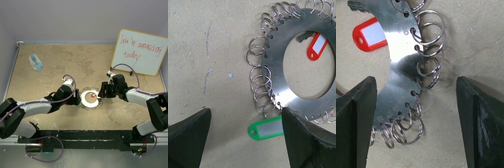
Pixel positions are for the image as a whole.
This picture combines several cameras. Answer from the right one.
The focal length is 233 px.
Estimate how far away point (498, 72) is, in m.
0.14
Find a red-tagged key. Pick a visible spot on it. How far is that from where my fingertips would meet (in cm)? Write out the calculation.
Where the fingertips would meet: pixel (416, 81), depth: about 15.0 cm
Red-tagged key: pixel (369, 35), depth: about 17.2 cm
Ahead = object depth - fingertip depth = 17.2 - 15.0 = 2.2 cm
Right of the fingertips: about -3.5 cm
Down from the fingertips: about -3.2 cm
Distance = sqrt(ahead^2 + right^2 + down^2) = sqrt(2.2^2 + (-3.5)^2 + (-3.2)^2) = 5.2 cm
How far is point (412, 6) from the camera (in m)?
0.15
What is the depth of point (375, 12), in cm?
16.2
